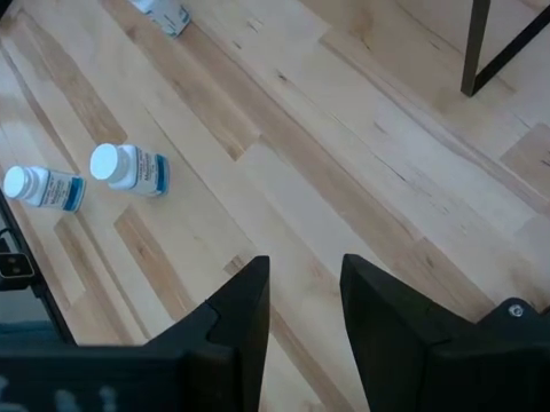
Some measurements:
(1) Find the depth of the spot at (229, 134).
1) 42.6 cm
2) 19.5 cm
3) 9.0 cm
Solution: 1
(2) Find the depth of the spot at (55, 182).
1) 46.8 cm
2) 84.9 cm
Solution: 1
(3) Find the depth of the spot at (541, 64).
1) 31.1 cm
2) 45.7 cm
Solution: 1
(4) Find the depth of the spot at (482, 173).
1) 31.8 cm
2) 3.3 cm
3) 15.0 cm
4) 7.1 cm
Solution: 1
(5) Find the depth of the spot at (81, 25).
1) 15.0 cm
2) 56.2 cm
3) 108.7 cm
4) 29.1 cm
Solution: 2
(6) Find the depth of the spot at (547, 288).
1) 28.8 cm
2) 47.1 cm
3) 17.6 cm
4) 77.1 cm
Solution: 1
